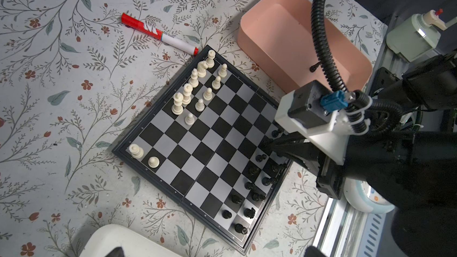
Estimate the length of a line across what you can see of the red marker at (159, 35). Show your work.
Physical span ≈ 14.6 cm
Opposite edges: (121, 17), (197, 53)
Apparent span = √((197 − 121)² + (53 − 17)²) = 84 px
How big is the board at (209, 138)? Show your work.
Physical span ≈ 24.5 cm
Opposite edges: (159, 98), (276, 192)
Apparent span = √((276 − 159)² + (192 − 98)²) = 150 px
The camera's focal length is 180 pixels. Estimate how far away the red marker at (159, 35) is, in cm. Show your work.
Distance from the camera = focal length × physical span / apparent span = 180 × 14.6 / 84 = 31.3 cm
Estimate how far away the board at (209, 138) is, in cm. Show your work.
Distance from the camera = focal length × physical span / apparent span = 180 × 24.5 / 150 = 29.4 cm
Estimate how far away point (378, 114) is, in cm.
18.4
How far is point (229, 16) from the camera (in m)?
0.40
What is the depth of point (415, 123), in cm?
44.4
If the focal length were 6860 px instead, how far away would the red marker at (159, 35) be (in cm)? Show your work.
Distance from the camera = focal length × physical span / apparent span = 6860 × 14.6 / 84 = 1192.3 cm
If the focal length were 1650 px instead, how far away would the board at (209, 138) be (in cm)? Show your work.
Distance from the camera = focal length × physical span / apparent span = 1650 × 24.5 / 150 = 269.5 cm
